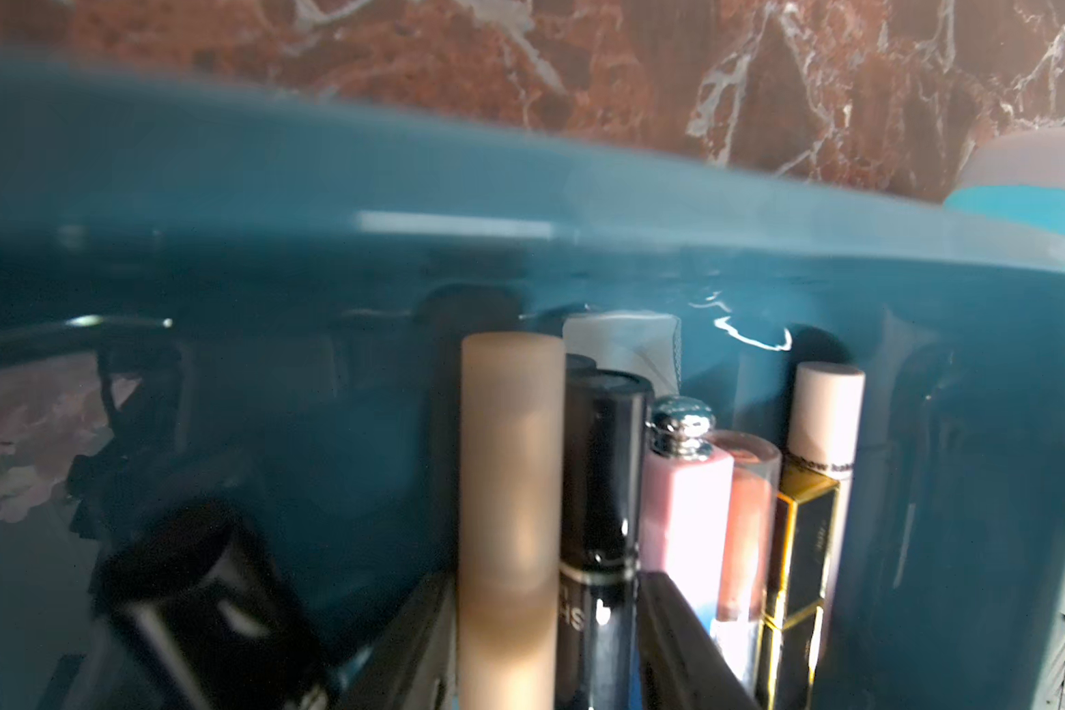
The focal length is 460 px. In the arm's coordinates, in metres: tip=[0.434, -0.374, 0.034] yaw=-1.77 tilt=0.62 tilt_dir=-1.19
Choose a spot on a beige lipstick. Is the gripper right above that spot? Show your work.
Beige lipstick: at (511, 498)
Going straight down, the gripper lands at: (546, 597)
Error right in the picture: about -0.009 m
Error up in the picture: about 0.025 m
Picture right, in the arm's axes = (cos(yaw), sin(yaw)) = (cos(-1.77), sin(-1.77)) = (-0.198, -0.980)
Picture up, in the arm's axes = (-sin(yaw), cos(yaw)) = (0.980, -0.198)
Move = error right * picture right + error up * picture up = -0.009 * (-0.198, -0.980) + 0.025 * (0.980, -0.198) = (0.026, 0.004) m
Goal = tip + move = (0.434, -0.374) + (0.026, 0.004) = (0.460, -0.370) m
Distance to move = sqrt(0.026^2 + 0.004^2) = 0.026 m
Lined up (within 0.02 m)? 0.026 >= 0.02, so no
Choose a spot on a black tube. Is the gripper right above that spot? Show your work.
Black tube: at (603, 498)
Going straight down, the gripper lands at: (546, 597)
Error right in the picture: about 0.013 m
Error up in the picture: about 0.018 m
Picture right, in the arm's axes = (cos(yaw), sin(yaw)) = (cos(-1.77), sin(-1.77)) = (-0.198, -0.980)
Picture up, in the arm's axes = (-sin(yaw), cos(yaw)) = (0.980, -0.198)
Move = error right * picture right + error up * picture up = 0.013 * (-0.198, -0.980) + 0.018 * (0.980, -0.198) = (0.015, -0.016) m
Goal = tip + move = (0.434, -0.374) + (0.015, -0.016) = (0.449, -0.390) m
Distance to move = sqrt(0.015^2 + (-0.016)^2) = 0.022 m
Lined up (within 0.02 m)? 0.022 >= 0.02, so no
